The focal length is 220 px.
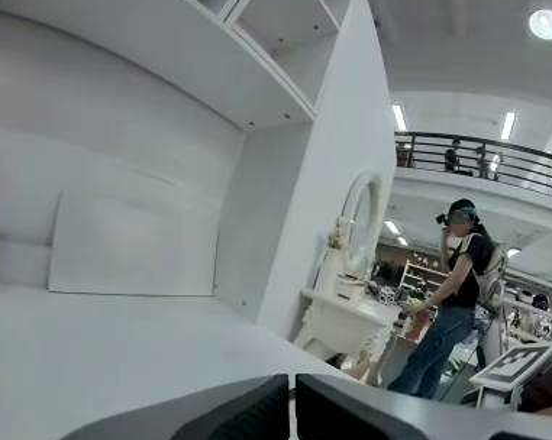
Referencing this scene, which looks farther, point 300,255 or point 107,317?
point 300,255

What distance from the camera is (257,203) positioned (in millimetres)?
554

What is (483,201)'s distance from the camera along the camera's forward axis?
2.538 m

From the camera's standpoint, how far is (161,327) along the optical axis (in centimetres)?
33.3

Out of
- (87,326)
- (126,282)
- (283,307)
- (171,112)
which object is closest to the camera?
(87,326)

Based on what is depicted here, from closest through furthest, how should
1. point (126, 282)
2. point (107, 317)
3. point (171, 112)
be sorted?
1. point (107, 317)
2. point (126, 282)
3. point (171, 112)

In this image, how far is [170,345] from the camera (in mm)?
287

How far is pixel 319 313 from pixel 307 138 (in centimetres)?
79.4

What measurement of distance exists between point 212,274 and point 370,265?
1357mm

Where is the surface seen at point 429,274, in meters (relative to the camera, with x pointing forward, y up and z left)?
(3.692, -0.965, -3.070)

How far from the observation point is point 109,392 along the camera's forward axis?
0.502 feet

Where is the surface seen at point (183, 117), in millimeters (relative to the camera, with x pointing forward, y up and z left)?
(518, 256, 225)

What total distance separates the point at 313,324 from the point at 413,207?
363.9 centimetres

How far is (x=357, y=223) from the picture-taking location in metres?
1.560

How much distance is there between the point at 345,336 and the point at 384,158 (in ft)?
4.862

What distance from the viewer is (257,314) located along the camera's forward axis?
1.528ft

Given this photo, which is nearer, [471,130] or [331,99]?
[331,99]

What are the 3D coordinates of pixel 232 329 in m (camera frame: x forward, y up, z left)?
(0.411, -0.223, 0.094)

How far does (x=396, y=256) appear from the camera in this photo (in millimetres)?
4266

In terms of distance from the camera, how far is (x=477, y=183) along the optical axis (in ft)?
8.499

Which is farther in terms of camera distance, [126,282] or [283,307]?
[283,307]

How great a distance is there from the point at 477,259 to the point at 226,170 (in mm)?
1288

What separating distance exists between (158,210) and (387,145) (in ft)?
6.069
